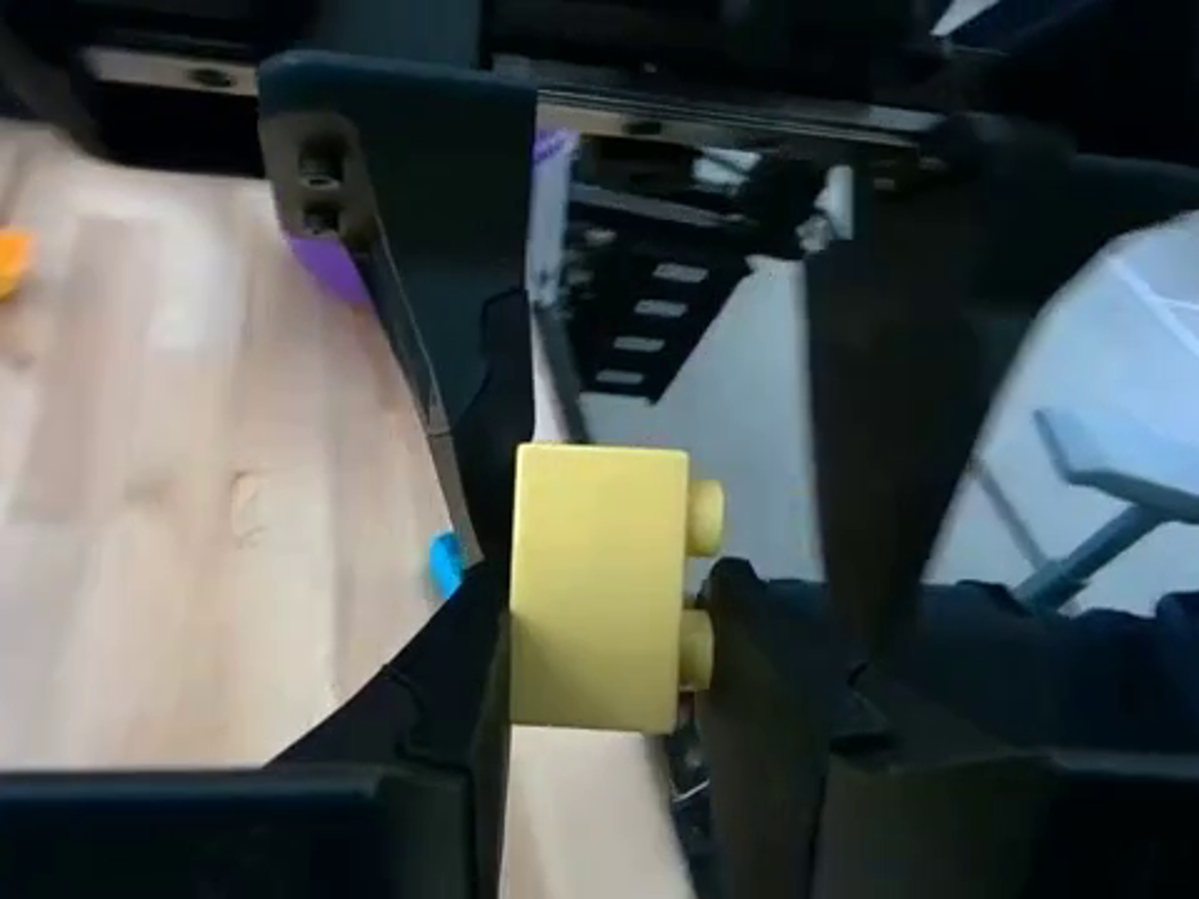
- The yellow studded block at x=618, y=515 less wide than 0.8 cm?
= No
- Range to the yellow studded block at x=618, y=515? Measure in centimeters.
= 8.9
- Quick question, how long is the yellow studded block at x=618, y=515? Measure in centimeters.
= 3.1
